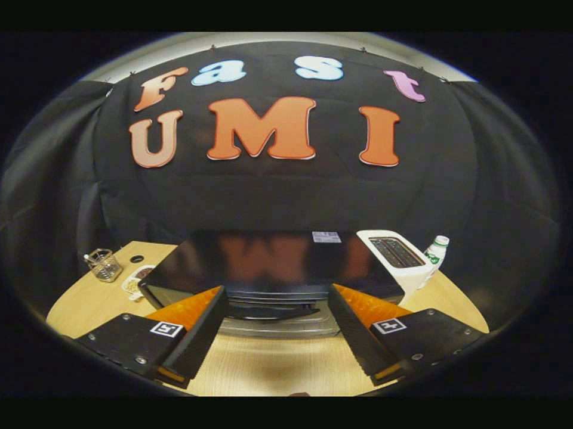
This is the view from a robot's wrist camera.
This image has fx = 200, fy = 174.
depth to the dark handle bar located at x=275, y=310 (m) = 0.206
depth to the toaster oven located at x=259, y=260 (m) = 0.293
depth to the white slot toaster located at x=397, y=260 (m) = 0.346
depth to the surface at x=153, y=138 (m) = 0.593
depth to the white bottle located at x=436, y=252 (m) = 0.355
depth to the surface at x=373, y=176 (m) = 0.636
